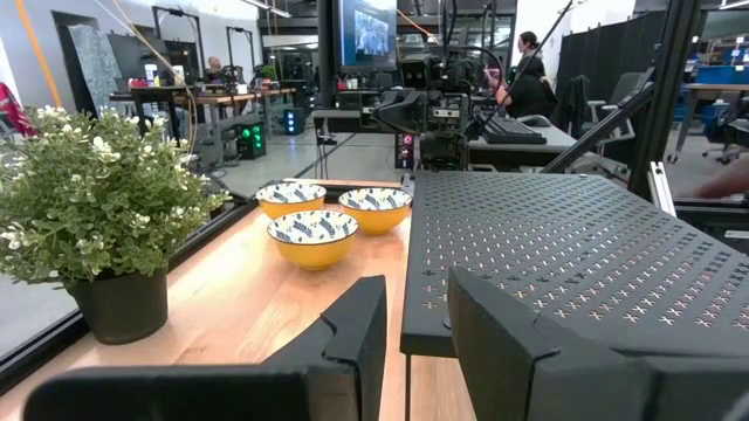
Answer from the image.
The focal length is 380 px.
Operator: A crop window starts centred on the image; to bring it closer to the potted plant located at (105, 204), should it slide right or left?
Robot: Left.
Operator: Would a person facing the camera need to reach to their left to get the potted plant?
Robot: No.
